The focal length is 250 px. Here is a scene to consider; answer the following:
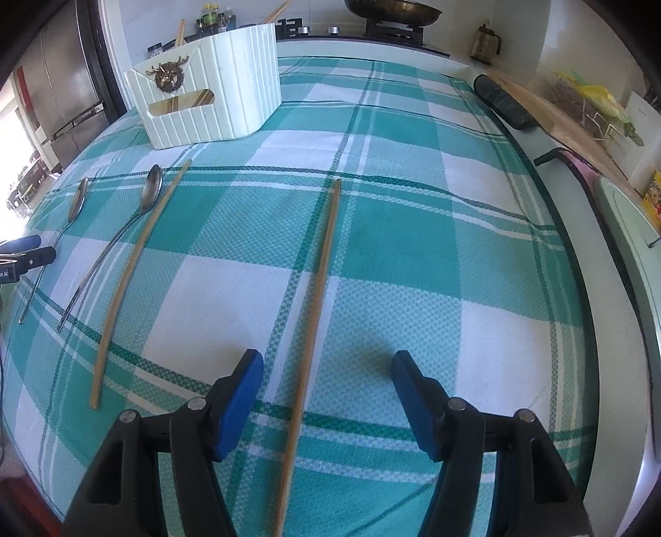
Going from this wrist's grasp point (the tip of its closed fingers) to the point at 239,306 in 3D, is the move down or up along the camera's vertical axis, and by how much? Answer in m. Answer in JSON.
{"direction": "up", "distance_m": 0.025}

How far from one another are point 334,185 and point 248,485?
0.20 m

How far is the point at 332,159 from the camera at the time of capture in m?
0.20

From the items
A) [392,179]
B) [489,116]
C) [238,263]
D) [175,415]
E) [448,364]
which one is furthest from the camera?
[489,116]

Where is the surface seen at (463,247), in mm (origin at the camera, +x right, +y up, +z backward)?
(93, 26, -153)

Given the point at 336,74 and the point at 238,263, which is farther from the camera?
the point at 336,74

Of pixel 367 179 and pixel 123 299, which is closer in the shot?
pixel 123 299

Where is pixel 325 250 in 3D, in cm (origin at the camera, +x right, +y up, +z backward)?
(0.0, 2.2, -15.3)

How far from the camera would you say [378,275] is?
144 mm

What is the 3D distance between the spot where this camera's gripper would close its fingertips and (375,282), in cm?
4.8

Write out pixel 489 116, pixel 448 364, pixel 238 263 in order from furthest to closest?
pixel 489 116
pixel 238 263
pixel 448 364

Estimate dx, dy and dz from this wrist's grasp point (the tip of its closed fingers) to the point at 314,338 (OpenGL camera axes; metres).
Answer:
(-0.007, 0.010, 0.002)

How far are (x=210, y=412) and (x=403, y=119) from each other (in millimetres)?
328

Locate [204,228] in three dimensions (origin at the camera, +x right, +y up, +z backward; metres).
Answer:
(-0.088, 0.041, -0.165)

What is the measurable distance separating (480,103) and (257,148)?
420 millimetres

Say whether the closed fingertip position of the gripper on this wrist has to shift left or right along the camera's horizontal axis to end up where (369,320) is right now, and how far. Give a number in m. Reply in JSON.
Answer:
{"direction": "right", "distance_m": 0.022}

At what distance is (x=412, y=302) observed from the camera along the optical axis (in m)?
0.14

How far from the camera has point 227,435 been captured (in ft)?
0.22

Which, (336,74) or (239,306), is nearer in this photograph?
(239,306)

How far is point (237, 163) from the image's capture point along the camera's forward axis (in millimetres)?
203

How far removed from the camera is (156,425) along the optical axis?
0.06 meters

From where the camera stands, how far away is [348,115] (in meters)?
0.25

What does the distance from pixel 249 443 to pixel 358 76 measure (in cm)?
53.7

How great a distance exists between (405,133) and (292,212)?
16.7 cm

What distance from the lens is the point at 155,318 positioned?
0.430 ft

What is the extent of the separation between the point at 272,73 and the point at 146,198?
201mm

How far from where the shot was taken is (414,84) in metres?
0.34
